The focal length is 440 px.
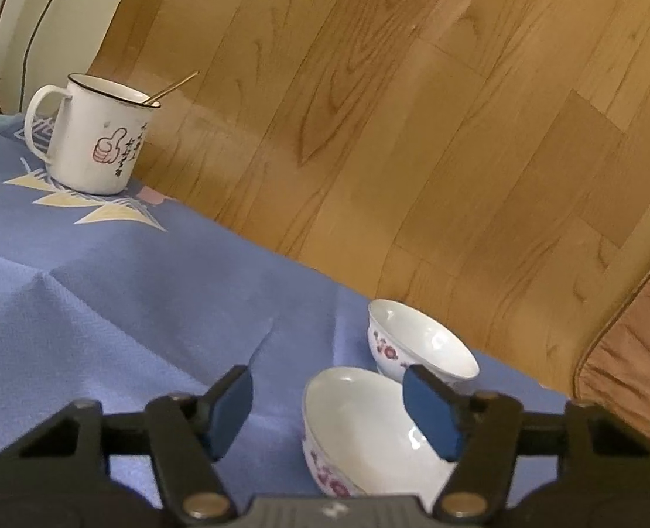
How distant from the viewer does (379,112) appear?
43.8 cm

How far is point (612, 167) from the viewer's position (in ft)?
1.415

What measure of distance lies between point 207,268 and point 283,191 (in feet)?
0.572

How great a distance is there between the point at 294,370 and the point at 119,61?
40.8 cm

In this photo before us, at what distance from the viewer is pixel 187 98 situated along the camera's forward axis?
1.442 ft

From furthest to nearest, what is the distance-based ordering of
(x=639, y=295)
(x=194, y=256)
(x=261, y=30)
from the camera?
(x=639, y=295) → (x=261, y=30) → (x=194, y=256)

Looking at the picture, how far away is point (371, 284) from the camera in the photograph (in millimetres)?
459

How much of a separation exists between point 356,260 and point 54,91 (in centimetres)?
33.9

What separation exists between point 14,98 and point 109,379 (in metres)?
0.470

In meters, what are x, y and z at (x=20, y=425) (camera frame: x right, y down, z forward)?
(-0.116, 0.060, 0.127)

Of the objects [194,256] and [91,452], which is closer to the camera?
[91,452]

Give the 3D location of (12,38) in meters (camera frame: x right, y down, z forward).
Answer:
(-0.397, -0.287, 0.389)

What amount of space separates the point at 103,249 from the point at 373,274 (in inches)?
11.47

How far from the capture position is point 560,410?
1.336ft

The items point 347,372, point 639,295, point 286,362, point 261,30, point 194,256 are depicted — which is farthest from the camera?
point 639,295

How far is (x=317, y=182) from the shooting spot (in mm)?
466

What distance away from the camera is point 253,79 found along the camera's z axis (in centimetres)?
43.1

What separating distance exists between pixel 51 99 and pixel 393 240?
0.377 metres

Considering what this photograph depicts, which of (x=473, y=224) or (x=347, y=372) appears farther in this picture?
(x=473, y=224)

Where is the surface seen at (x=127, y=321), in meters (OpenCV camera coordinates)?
(-0.100, 0.028, 0.204)

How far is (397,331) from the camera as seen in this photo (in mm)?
332

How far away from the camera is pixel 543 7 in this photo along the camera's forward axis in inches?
14.76

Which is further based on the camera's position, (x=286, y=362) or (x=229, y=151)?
(x=229, y=151)
